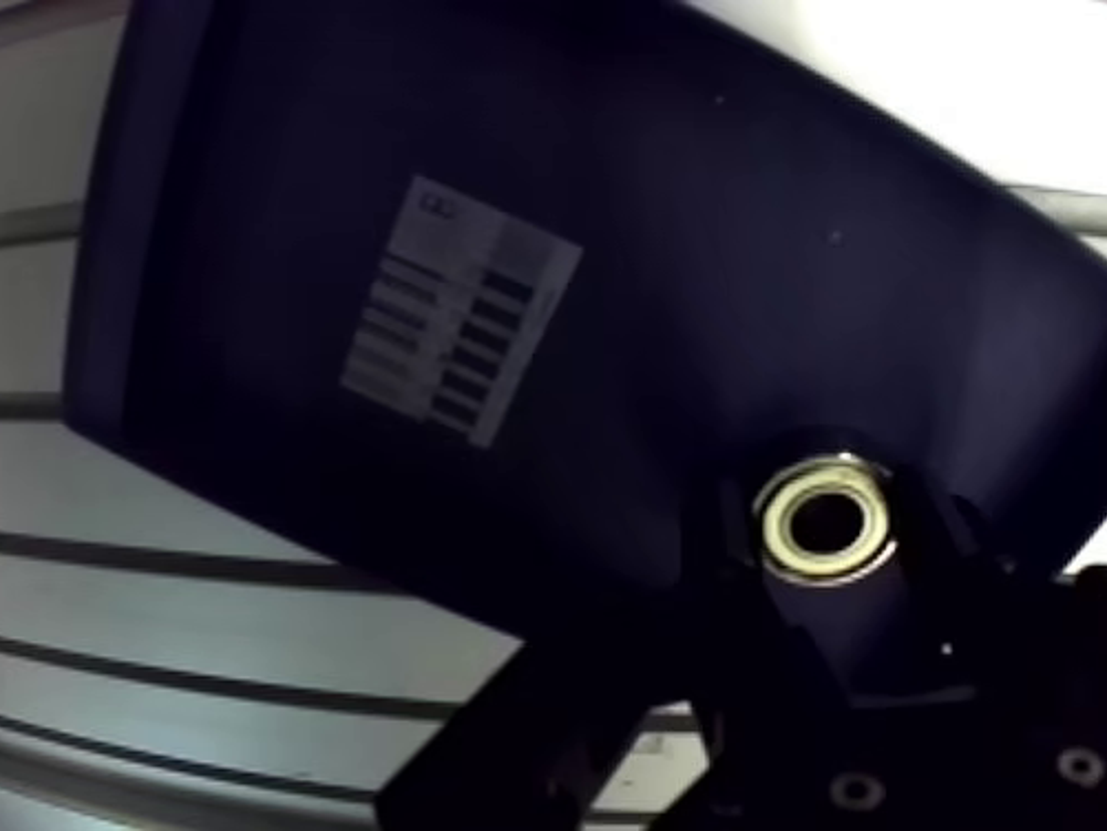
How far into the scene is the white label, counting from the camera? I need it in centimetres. Roughly 16.4 centimeters from the viewpoint.
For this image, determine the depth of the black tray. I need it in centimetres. Looks like 15.8 centimeters.
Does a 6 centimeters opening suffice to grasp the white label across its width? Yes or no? Yes
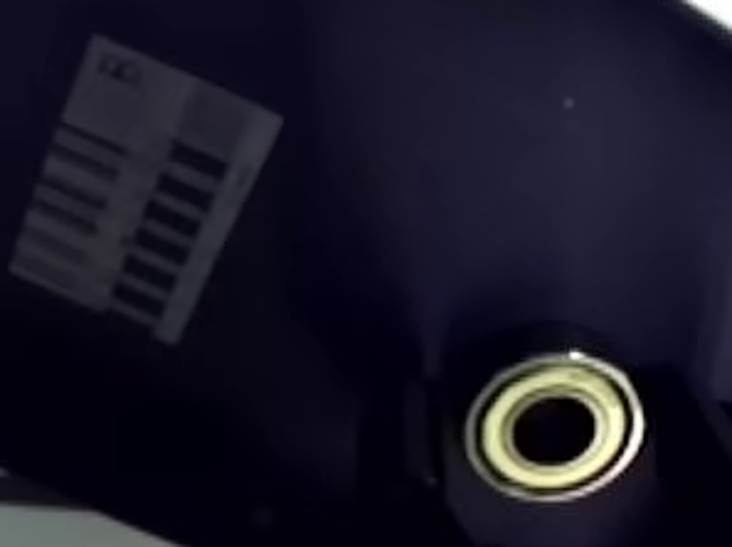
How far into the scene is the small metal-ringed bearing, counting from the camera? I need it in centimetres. Roughly 18.1 centimeters from the viewpoint.
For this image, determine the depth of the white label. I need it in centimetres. Looks like 16.2 centimeters.
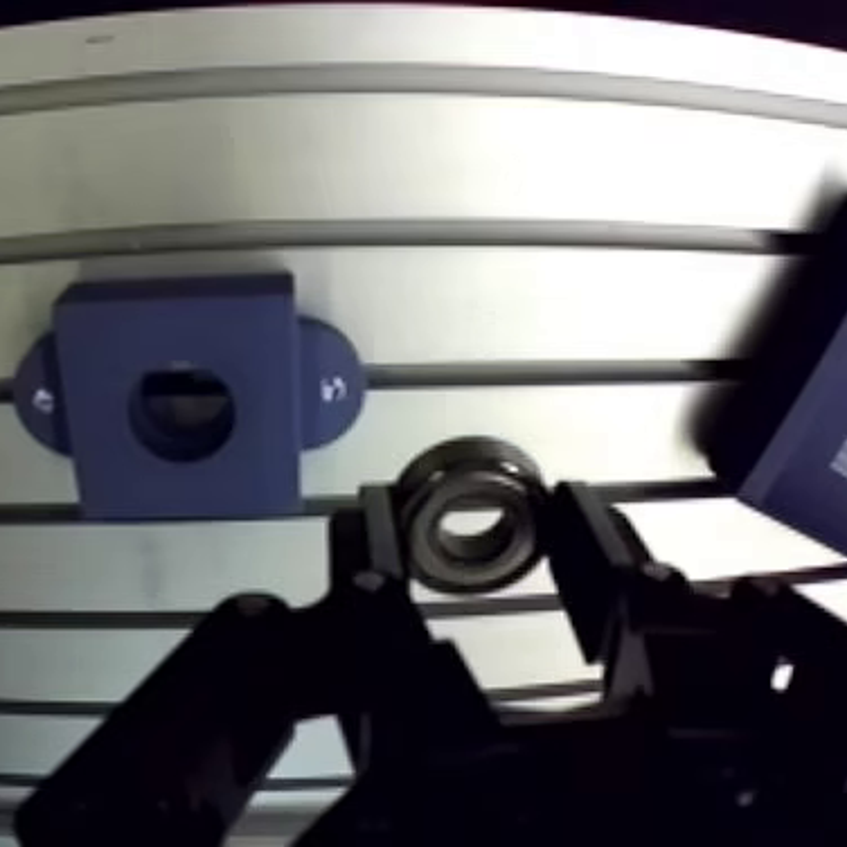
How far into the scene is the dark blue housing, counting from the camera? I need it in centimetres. Roughly 26.2 centimeters from the viewpoint.
